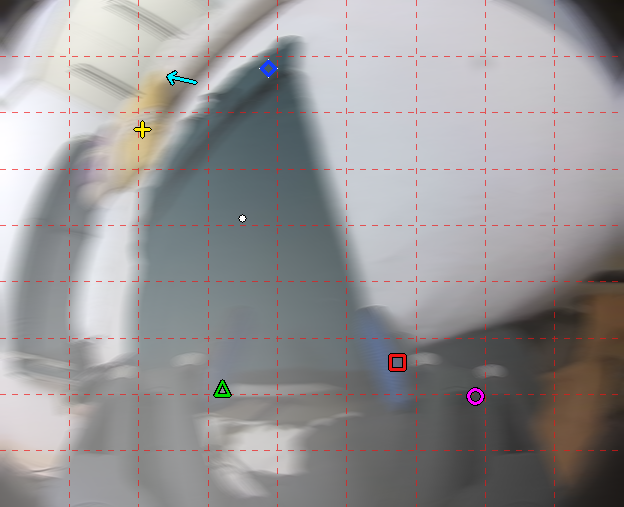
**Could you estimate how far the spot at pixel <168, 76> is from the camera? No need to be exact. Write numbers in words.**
Six hundred ninety-nine millimetres.

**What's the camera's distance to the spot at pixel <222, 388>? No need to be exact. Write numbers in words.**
Seventy-two millimetres.

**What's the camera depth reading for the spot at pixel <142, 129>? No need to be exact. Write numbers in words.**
Six hundred ninety-six millimetres.

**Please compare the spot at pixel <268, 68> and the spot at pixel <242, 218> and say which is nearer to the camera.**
The spot at pixel <242, 218>.

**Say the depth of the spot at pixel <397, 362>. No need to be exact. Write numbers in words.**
Seventy-six millimetres.

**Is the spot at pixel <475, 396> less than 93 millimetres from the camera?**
Yes.

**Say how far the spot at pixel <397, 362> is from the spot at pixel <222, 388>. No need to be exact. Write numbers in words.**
Sixty-three millimetres.

